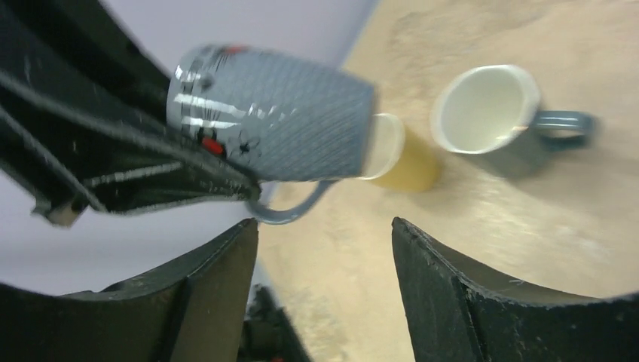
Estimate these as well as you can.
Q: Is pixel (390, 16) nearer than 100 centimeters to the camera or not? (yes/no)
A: Yes
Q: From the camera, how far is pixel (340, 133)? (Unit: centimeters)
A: 14.0 centimeters
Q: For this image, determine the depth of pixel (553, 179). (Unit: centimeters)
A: 32.1 centimeters
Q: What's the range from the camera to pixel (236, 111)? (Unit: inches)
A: 5.5 inches
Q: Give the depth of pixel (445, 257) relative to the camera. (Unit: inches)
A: 3.8 inches
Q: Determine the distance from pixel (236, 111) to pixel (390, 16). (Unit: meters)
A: 0.529 meters
